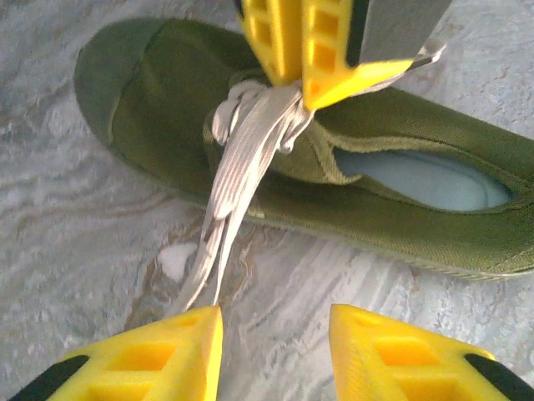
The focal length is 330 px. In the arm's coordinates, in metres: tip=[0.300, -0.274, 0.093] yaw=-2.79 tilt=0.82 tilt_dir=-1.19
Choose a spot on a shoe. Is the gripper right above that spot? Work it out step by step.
Shoe: at (390, 173)
Spot straight below the gripper: (281, 326)
Error right in the picture ~ 0.053 m
Error up in the picture ~ 0.067 m
Picture right, in the arm's axes = (cos(yaw), sin(yaw)) = (cos(-2.79), sin(-2.79)) = (-0.939, -0.344)
Picture up, in the arm's axes = (-sin(yaw), cos(yaw)) = (0.344, -0.939)
Move = error right * picture right + error up * picture up = 0.053 * (-0.939, -0.344) + 0.067 * (0.344, -0.939) = (-0.027, -0.081) m
New position = tip + move = (0.300, -0.274) + (-0.027, -0.081) = (0.273, -0.355) m
Distance to move = sqrt((-0.027)**2 + (-0.081)**2) = 0.085 m
Lined up (within 0.02 m)? 0.085 >= 0.02, so no
